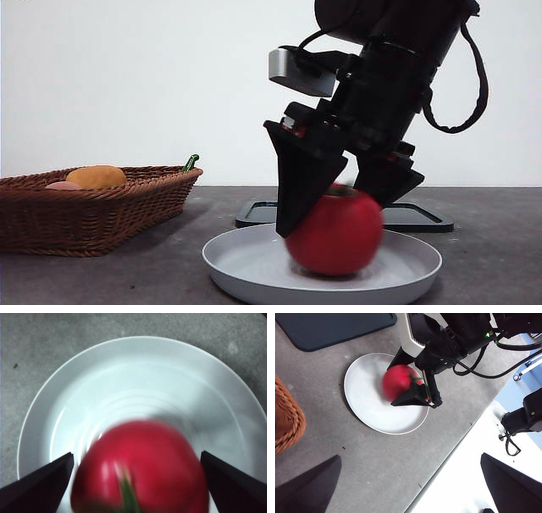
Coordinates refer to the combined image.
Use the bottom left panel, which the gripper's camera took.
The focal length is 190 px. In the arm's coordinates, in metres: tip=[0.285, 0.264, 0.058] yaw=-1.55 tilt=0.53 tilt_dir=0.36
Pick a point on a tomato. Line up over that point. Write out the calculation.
Tomato: pixel (141, 467)
Going straight down, the gripper lands at: (138, 457)
Error right in the image ≈ 0.008 m
Error up in the image ≈ 0.000 m
Image right, in the arm's axes = (cos(yaw), sin(yaw)) = (cos(-1.55), sin(-1.55)) = (0.021, -1.000)
Image up, in the arm's axes = (-sin(yaw), cos(yaw)) = (1.000, 0.021)
Move = error right × image right + error up × image up = 0.008 × (0.021, -1.000) + 0.000 × (1.000, 0.021) = (0.000, -0.008) m
Target = tip + move = (0.285, 0.264) + (0.000, -0.008) = (0.285, 0.256) m
Distance to move = √(0.000² + (-0.008)²) = 0.008 m
Lined up already (within 0.02 m)? 0.008 < 0.02, so yes
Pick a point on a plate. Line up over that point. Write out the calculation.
Plate: pixel (137, 375)
Going straight down, the gripper lands at: (138, 457)
Error right in the image ≈ -0.005 m
Error up in the image ≈ 0.063 m
Image right, in the arm's axes = (cos(yaw), sin(yaw)) = (cos(-1.55), sin(-1.55)) = (0.021, -1.000)
Image up, in the arm's axes = (-sin(yaw), cos(yaw)) = (1.000, 0.021)
Move = error right × image right + error up × image up = -0.005 × (0.021, -1.000) + 0.063 × (1.000, 0.021) = (0.063, 0.006) m
Target = tip + move = (0.285, 0.264) + (0.063, 0.006) = (0.348, 0.270) m
Distance to move = √(0.063² + 0.006²) = 0.063 m
Lined up already (within 0.02 m)? 0.063 ≥ 0.02, so no
